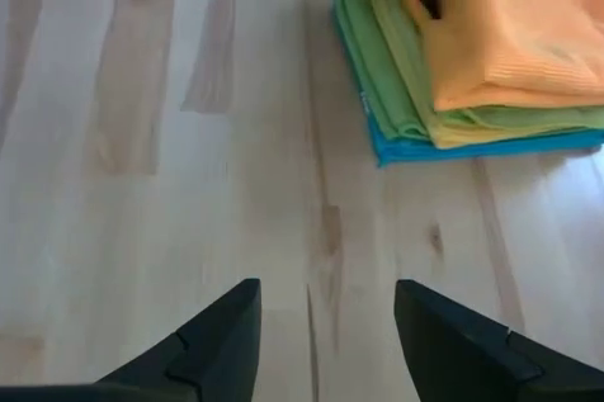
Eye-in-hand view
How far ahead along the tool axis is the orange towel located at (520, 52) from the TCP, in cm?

Approx. 14.4 cm.

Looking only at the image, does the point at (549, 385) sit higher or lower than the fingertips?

Lower.

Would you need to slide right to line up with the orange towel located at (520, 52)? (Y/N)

Y.

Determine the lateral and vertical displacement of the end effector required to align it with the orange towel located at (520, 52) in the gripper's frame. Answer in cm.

Right by 10.7 cm and up by 6.6 cm.

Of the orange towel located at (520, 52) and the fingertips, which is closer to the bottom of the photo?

The fingertips.

